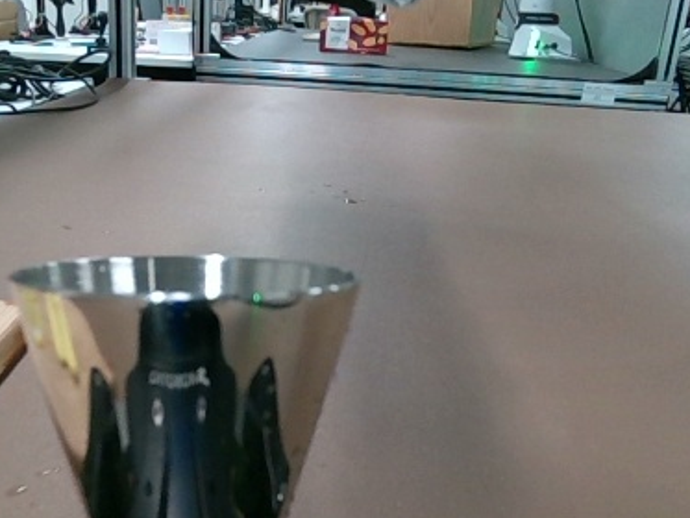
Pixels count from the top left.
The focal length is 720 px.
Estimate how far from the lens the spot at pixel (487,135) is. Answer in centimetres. 93.4 centimetres
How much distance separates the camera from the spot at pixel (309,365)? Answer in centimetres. 9.7 centimetres
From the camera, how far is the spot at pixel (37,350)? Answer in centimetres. 9.2 centimetres
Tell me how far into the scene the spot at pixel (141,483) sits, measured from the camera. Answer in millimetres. 89 millimetres
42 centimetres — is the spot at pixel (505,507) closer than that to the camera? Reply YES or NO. YES
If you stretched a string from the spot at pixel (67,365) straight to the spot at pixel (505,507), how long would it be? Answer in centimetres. 18.6 centimetres
